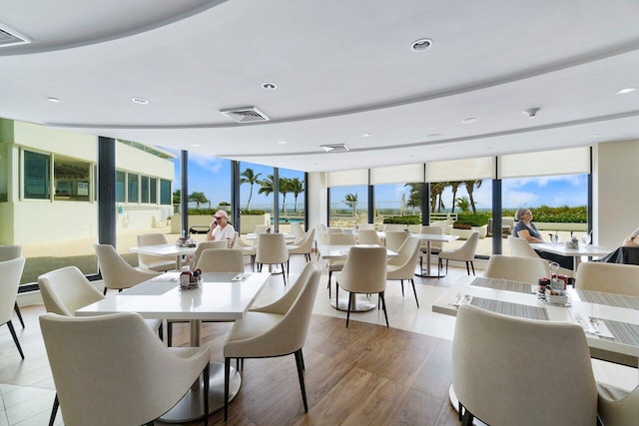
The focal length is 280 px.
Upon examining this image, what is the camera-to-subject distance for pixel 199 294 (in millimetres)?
1989

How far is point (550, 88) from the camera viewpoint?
2.86m

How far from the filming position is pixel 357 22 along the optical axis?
1.92m

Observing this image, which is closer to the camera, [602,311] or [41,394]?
[602,311]

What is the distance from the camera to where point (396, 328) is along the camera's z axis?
327cm

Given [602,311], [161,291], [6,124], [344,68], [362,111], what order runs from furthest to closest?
[6,124] → [362,111] → [344,68] → [161,291] → [602,311]

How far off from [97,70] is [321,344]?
333 centimetres

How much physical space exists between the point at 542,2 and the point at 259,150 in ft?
16.3

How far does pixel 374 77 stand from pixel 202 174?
477 cm

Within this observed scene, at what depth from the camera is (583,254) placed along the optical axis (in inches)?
149

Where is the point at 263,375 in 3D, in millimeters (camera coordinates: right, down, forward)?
(-473, 1363, 2363)

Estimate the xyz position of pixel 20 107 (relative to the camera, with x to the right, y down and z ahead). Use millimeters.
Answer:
(-3596, -1273, 3393)

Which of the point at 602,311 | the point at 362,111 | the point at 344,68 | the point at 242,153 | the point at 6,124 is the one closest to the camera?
the point at 602,311

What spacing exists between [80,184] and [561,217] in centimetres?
960

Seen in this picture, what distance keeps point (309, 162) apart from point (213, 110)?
388 cm

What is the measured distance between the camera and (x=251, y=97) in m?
3.21

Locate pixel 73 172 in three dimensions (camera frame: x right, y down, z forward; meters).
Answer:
(-4.23, -0.70, 4.85)

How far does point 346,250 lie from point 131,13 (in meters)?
3.39

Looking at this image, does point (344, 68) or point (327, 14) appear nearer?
point (327, 14)

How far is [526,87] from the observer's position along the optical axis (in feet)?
9.32

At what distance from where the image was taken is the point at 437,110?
351 centimetres

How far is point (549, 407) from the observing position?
43.2 inches

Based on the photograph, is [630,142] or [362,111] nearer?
[362,111]
